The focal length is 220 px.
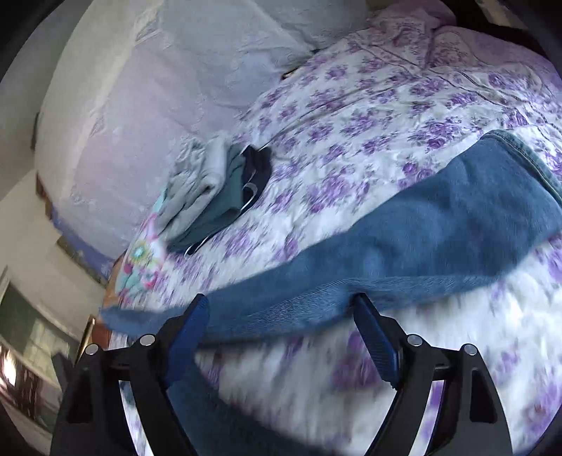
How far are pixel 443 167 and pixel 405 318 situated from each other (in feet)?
0.461

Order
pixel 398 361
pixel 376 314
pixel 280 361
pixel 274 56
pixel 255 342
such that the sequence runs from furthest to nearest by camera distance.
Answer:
1. pixel 274 56
2. pixel 255 342
3. pixel 280 361
4. pixel 376 314
5. pixel 398 361

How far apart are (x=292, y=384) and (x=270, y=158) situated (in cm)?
44.9

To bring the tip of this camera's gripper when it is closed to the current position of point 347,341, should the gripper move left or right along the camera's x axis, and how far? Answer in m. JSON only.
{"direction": "right", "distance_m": 0.044}

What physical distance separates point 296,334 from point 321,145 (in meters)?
0.305

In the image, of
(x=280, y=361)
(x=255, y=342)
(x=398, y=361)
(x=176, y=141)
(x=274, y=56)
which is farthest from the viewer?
(x=176, y=141)

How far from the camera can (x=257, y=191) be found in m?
0.391

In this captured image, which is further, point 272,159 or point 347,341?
point 272,159

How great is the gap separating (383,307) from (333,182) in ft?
0.587

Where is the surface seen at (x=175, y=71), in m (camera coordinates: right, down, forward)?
(-0.335, -0.527, 0.461)

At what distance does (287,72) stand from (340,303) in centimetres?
59.8

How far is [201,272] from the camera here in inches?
14.69

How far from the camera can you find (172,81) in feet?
1.606

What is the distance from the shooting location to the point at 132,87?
0.483 metres

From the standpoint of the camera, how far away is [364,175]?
22.5 cm

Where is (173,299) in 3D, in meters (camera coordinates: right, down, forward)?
(-0.222, 0.124, 0.392)

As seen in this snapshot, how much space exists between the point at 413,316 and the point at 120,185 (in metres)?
1.072

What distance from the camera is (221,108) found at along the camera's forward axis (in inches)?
21.95

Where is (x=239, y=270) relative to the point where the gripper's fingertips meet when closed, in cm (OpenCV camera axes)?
(-5.8, 0.5, 15.0)

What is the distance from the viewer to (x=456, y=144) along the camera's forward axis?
151 mm

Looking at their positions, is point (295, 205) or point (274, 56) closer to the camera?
point (295, 205)

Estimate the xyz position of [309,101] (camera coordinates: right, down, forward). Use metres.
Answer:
(0.062, -0.318, 0.423)

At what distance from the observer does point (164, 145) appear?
66.4 centimetres

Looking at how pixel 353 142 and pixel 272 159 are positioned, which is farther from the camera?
pixel 272 159

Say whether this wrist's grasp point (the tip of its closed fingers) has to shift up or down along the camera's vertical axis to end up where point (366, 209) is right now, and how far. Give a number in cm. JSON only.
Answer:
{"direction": "up", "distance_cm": 6.4}

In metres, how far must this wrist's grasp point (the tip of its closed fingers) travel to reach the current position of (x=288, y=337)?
0.060

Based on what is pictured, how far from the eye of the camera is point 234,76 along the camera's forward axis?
1.539 ft
